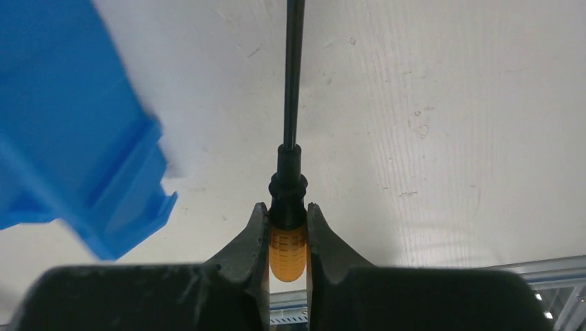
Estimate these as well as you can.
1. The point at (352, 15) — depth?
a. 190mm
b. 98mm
a
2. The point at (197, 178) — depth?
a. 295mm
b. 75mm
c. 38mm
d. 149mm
a
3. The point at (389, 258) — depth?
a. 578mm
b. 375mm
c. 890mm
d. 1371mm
b
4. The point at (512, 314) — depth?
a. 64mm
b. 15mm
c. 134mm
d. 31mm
d
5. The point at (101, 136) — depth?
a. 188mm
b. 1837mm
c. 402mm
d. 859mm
a
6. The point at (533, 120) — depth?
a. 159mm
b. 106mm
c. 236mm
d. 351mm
c
